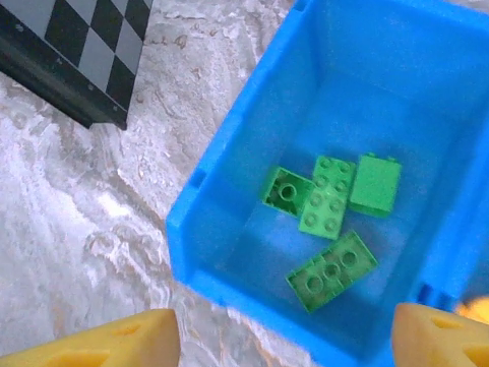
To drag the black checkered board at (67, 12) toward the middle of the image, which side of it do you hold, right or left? Right
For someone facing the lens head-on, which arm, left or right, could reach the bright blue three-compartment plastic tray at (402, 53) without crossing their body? Left
